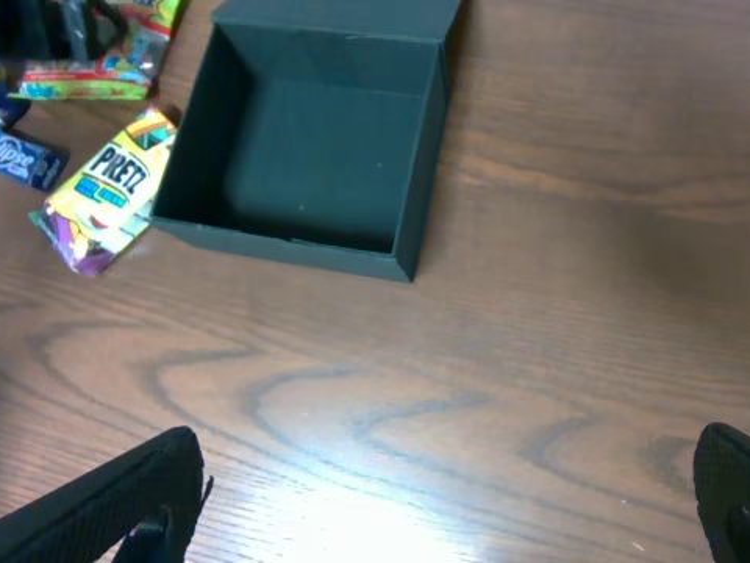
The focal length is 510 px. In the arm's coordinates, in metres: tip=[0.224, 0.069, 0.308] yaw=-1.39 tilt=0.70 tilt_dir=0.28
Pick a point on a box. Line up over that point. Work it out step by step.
Box: at (300, 172)
Where the gripper would land: (478, 429)
Error right in the picture ≈ -0.159 m
Error up in the picture ≈ 0.226 m
Picture right, in the arm's axes = (cos(yaw), sin(yaw)) = (cos(-1.39), sin(-1.39)) = (0.180, -0.984)
Picture up, in the arm's axes = (-sin(yaw), cos(yaw)) = (0.984, 0.180)
Move = error right * picture right + error up * picture up = -0.159 * (0.180, -0.984) + 0.226 * (0.984, 0.180) = (0.194, 0.197) m
New position = tip + move = (0.224, 0.069) + (0.194, 0.197) = (0.418, 0.266) m
Distance to move = sqrt(0.194^2 + 0.197^2) = 0.276 m
Lined up before the move (within 0.02 m)? 0.276 >= 0.02, so no
